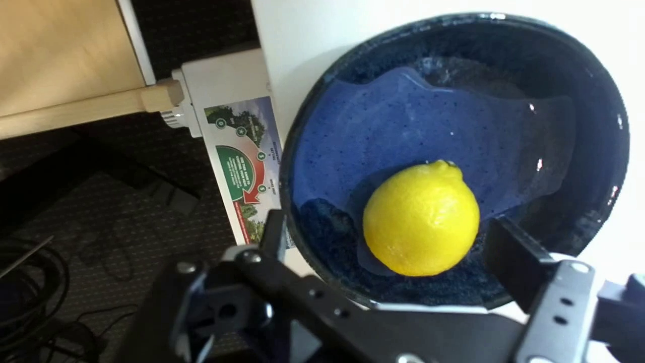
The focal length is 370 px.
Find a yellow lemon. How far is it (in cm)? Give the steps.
Location: (423, 220)
Edge pixels: (370, 250), (473, 194)
Apparent span = sqrt((473 - 370)**2 + (250 - 194)**2) = 117 px
Actual span ~ 7.7 cm
Distance = focal length * actual span / apparent span = 370 * 7.7 / 117 = 24.4 cm
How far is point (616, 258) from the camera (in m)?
0.318
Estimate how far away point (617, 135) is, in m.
0.203
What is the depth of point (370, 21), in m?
0.226
